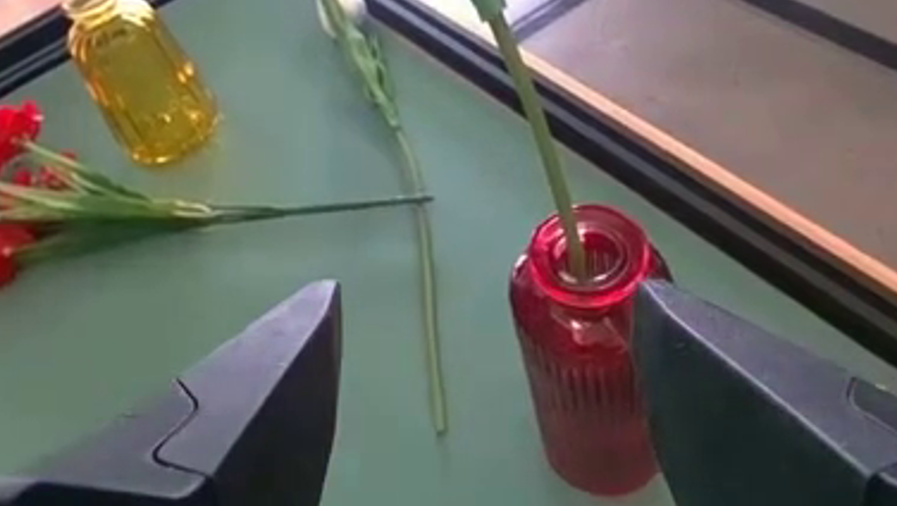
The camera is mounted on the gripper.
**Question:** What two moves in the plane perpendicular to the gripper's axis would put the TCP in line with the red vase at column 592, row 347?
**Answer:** right: 3.6 cm; down: 6.7 cm

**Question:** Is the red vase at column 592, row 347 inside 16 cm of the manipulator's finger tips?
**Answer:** yes

